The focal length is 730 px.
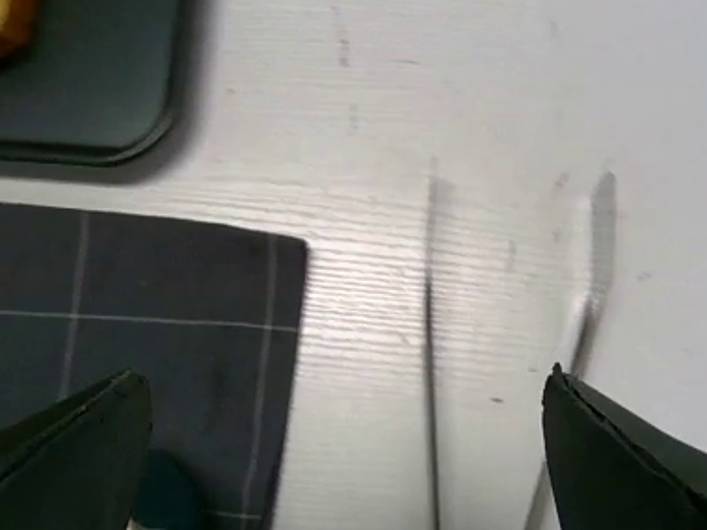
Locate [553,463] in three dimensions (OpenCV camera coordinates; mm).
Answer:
(40, 39, 141)

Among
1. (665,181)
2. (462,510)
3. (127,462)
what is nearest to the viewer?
(127,462)

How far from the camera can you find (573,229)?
0.349 m

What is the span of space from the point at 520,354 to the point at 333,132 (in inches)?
5.56

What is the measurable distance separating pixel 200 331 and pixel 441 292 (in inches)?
4.60

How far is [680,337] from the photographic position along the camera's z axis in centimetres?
33.7

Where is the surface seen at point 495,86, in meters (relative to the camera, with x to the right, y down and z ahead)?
(0.071, -0.088, 0.365)

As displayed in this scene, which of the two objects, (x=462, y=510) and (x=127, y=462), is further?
(x=462, y=510)

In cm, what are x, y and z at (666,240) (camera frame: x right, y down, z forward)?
(15.1, -1.1, 34.6)

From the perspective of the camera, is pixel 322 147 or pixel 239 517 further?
pixel 322 147

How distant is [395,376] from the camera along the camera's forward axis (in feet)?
1.120

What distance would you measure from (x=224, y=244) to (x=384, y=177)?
3.31 inches

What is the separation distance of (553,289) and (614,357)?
4.3 centimetres

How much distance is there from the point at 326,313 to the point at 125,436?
215 millimetres

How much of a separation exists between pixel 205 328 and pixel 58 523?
0.243 meters

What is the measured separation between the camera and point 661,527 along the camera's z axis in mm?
87

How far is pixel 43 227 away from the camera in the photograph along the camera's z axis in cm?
36.4

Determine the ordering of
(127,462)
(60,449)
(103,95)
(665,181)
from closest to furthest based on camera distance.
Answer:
(60,449) → (127,462) → (665,181) → (103,95)

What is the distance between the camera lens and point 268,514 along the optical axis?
333mm

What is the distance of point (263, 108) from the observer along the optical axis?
0.371 metres

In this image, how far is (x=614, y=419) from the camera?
0.374 feet

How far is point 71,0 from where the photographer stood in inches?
15.26

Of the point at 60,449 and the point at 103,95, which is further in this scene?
the point at 103,95
